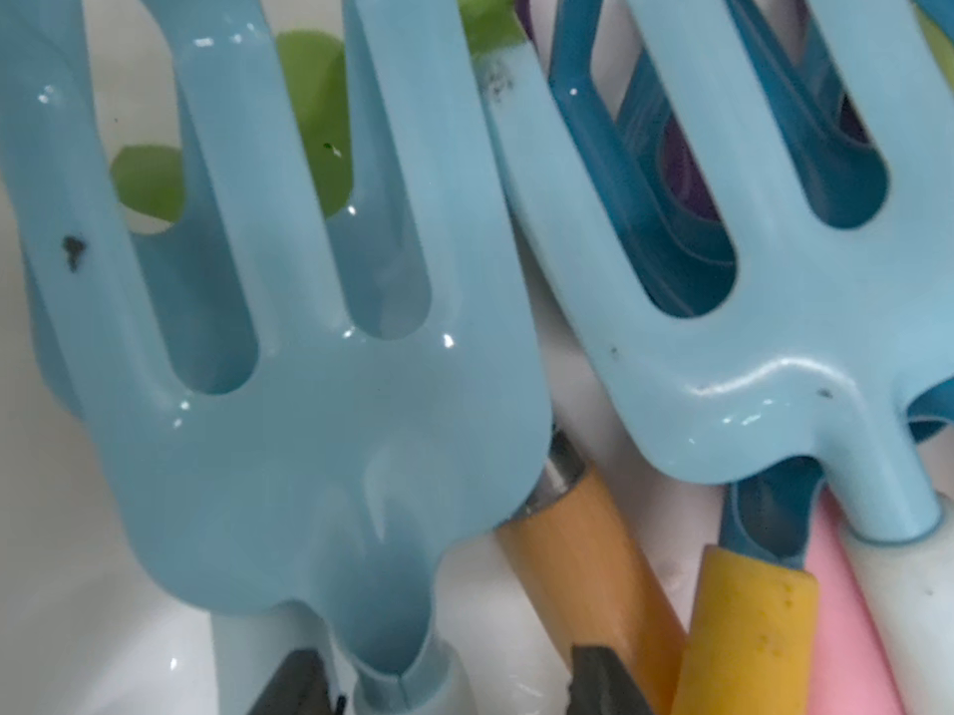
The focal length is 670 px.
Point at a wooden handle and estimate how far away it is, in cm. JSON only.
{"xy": [584, 568], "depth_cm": 11.8}
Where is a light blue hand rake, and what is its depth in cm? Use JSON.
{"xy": [326, 454], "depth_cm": 9.6}
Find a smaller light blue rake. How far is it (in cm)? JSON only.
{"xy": [790, 288], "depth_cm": 10.0}
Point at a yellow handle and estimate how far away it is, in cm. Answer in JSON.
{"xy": [750, 664], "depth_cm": 10.3}
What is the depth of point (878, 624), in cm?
11.3
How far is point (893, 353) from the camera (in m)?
0.10
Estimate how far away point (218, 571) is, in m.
0.10
